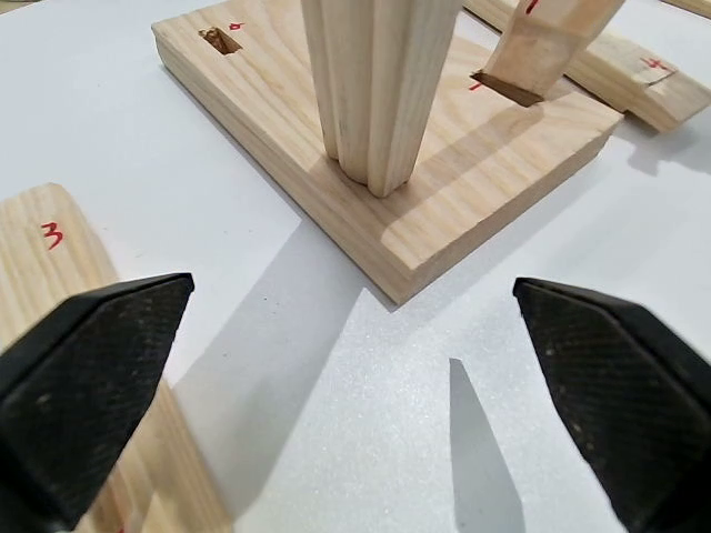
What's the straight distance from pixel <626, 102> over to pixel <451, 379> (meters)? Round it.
0.21 meters
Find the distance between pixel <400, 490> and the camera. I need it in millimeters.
104 millimeters
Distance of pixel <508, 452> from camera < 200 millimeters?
Yep
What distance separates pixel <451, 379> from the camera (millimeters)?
120 millimeters
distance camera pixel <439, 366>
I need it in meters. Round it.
0.12 meters
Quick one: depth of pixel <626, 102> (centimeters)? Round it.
20 centimeters
